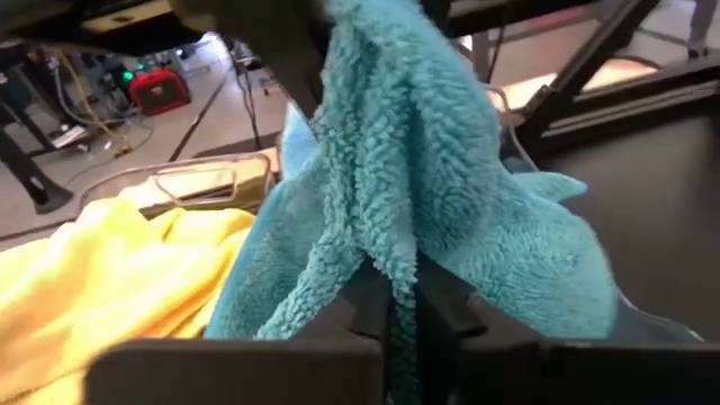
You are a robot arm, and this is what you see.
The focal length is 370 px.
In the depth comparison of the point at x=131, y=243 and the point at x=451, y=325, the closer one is the point at x=451, y=325.
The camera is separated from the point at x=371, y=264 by 9 centimetres.
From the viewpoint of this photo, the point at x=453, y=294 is 7 centimetres away.
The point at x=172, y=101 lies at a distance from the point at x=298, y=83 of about 431 centimetres.
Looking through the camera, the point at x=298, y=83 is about 9 centimetres away.
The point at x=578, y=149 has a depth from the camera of 34 centimetres.
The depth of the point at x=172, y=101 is 378 centimetres.
